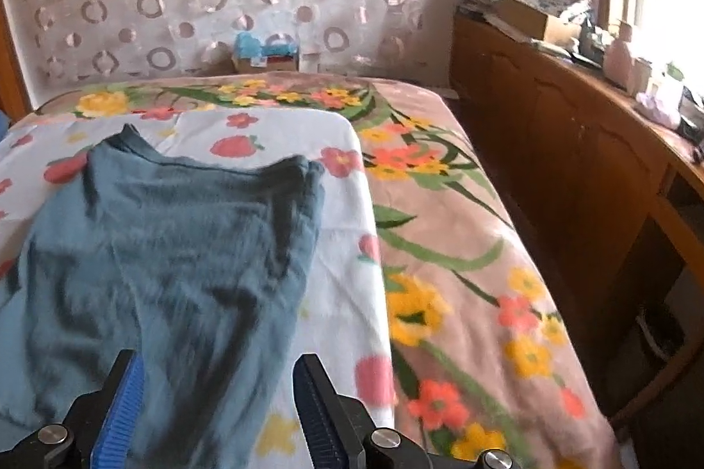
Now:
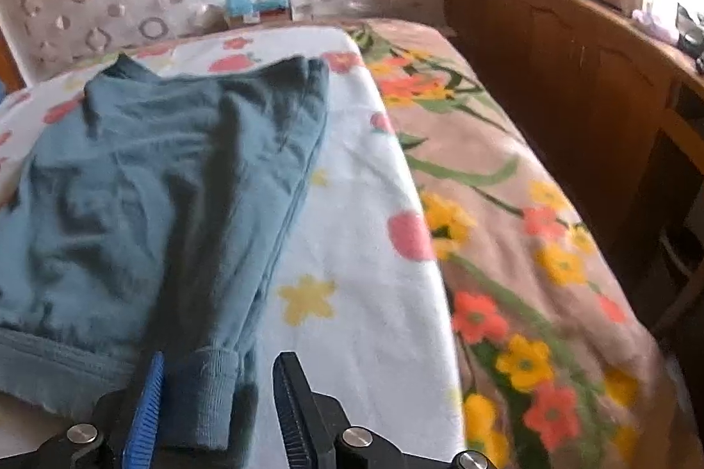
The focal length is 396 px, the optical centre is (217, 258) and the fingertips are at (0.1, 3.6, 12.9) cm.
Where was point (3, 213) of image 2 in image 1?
[1, 292]
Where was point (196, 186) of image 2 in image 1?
[189, 297]
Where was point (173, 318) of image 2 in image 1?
[161, 434]
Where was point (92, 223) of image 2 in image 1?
[88, 325]
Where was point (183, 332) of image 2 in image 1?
[169, 447]
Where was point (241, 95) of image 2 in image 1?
[241, 192]
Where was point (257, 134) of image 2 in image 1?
[255, 244]
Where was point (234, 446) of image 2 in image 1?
out of view
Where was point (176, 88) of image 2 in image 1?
[177, 174]
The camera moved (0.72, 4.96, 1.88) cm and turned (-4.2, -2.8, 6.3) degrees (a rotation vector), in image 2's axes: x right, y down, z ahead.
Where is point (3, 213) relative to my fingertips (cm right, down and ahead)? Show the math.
Same point in image 1: (1, 292)
Lens distortion: too large to triangulate
Estimated depth ≈ 23.3 cm
Right of the camera ≈ -14.1 cm
Down from the camera ≈ -3.0 cm
Offset = (right, down, depth) − fingertips = (-14.1, -3.0, 23.3) − (0.1, 3.6, 12.9) = (-14.2, -6.6, 10.4) cm
Between the fingers? no
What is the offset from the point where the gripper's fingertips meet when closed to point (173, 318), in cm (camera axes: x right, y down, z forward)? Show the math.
Same point in image 1: (161, 434)
Lens distortion: too large to triangulate
Estimated depth ≈ 15.4 cm
Right of the camera = (x − centre x) × depth / focal length = (173 − 217) × 15.4 / 396 = -1.7 cm
Down from the camera = (y − centre y) × depth / focal length = (318 − 258) × 15.4 / 396 = 2.3 cm
Offset = (right, down, depth) − fingertips = (-1.7, 2.3, 15.4) − (0.1, 3.6, 12.9) = (-1.8, -1.3, 2.5) cm
Between the fingers? no
